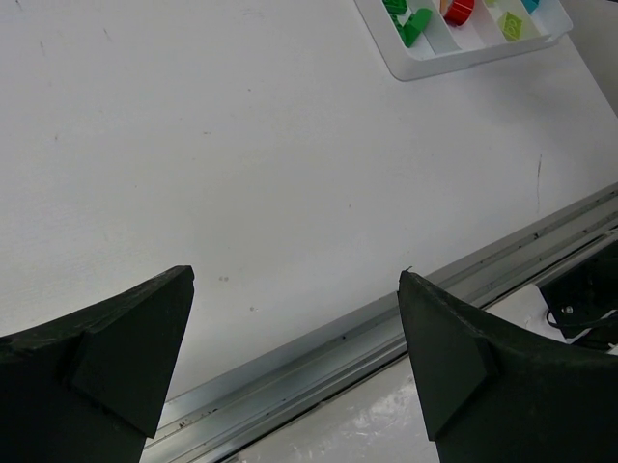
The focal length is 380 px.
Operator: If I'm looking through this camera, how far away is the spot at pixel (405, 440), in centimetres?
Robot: I'd estimate 37.7 cm.
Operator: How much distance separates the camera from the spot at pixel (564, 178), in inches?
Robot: 21.9 in, roughly.
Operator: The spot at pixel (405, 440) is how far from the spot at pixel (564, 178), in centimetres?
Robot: roughly 44.2 cm
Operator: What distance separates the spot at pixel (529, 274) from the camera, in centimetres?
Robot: About 50.6 cm.
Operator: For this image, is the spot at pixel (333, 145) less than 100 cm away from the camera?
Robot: yes
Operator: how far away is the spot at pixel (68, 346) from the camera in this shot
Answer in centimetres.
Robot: 7.4 cm.
